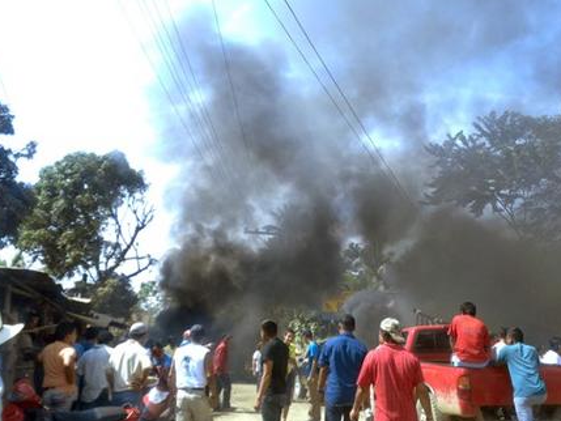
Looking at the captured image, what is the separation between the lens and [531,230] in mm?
20456

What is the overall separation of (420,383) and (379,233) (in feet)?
65.8

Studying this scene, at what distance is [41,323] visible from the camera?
12214mm

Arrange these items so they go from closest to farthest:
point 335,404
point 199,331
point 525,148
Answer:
point 335,404
point 199,331
point 525,148

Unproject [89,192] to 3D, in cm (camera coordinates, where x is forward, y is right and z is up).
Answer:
(2315, -811, 75)

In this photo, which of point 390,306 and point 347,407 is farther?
point 390,306

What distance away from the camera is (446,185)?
2109 centimetres

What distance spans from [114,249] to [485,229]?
54.5 feet

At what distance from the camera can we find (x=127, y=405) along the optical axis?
5527 mm

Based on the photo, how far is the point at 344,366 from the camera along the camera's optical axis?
18.6 feet

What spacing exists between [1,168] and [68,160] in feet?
24.6

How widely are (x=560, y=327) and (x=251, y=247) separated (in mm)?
13178

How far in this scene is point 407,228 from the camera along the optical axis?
23907 millimetres

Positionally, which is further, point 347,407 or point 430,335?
point 430,335

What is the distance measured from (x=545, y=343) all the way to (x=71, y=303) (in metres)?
16.6

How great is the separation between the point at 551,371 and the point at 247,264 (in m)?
18.7

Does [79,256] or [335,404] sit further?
[79,256]

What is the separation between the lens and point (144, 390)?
266 inches

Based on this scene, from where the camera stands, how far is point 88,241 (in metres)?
22.9

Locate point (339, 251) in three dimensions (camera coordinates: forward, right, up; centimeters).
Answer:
(2490, 279, -194)

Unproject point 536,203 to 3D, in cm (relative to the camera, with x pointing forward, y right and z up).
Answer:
(1997, 990, 27)

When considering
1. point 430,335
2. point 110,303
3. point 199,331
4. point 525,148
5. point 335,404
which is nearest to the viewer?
point 335,404

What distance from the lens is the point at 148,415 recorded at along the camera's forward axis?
6.47m
